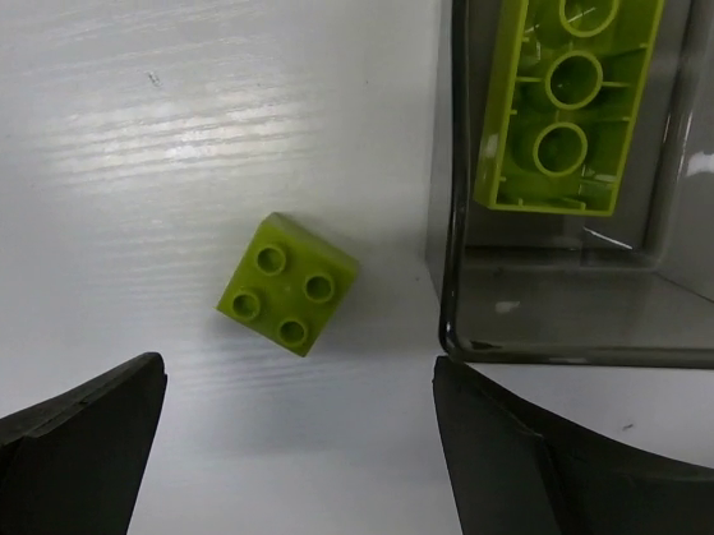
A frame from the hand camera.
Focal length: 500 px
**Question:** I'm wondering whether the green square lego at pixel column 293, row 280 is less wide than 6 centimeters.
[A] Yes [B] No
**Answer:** A

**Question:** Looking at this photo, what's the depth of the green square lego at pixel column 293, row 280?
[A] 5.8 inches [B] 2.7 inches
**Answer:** A

